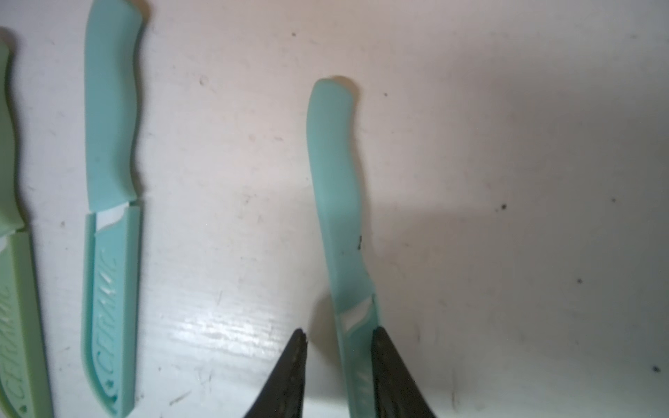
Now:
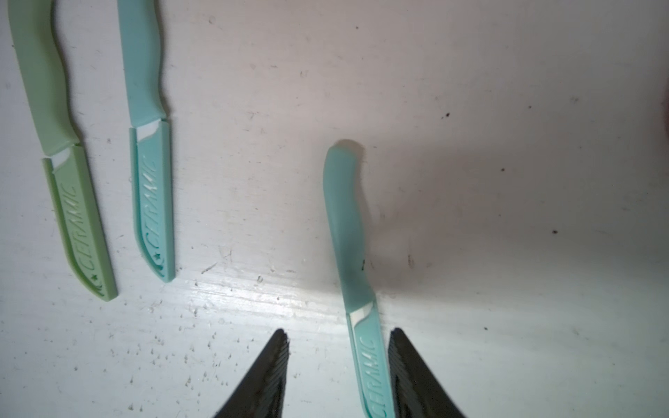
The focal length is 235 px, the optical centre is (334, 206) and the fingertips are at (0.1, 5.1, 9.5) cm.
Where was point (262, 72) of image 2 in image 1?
[264, 146]
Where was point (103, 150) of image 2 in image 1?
[55, 236]
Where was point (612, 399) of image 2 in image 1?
out of view
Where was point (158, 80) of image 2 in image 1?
[131, 151]
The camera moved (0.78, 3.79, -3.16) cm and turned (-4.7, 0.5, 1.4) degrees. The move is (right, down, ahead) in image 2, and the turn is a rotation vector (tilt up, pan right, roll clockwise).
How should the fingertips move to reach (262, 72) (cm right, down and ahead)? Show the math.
Match in image 1: (264, 146)
Lens distortion: small, but non-square pixels can throw off triangulation
Depth by eye ≈ 13.2 cm
Right of the camera ≈ -4.1 cm
Down from the camera ≈ -7.0 cm
From the fingertips = (right, down, depth) - fingertips = (-4.1, -7.0, 13.2) - (0.1, 5.1, 9.5) = (-4.2, -12.1, 3.7) cm
Would the fingertips close on that exact spot? no
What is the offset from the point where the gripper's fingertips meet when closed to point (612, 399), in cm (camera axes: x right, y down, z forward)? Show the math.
Match in image 1: out of view, so can't triangulate
Depth by eye ≈ 14.3 cm
Right of the camera ≈ 16.9 cm
Down from the camera ≈ 11.0 cm
From the fingertips = (right, down, depth) - fingertips = (16.9, 11.0, 14.3) - (0.1, 5.1, 9.5) = (16.8, 5.9, 4.8) cm
Would the fingertips close on that exact spot? no
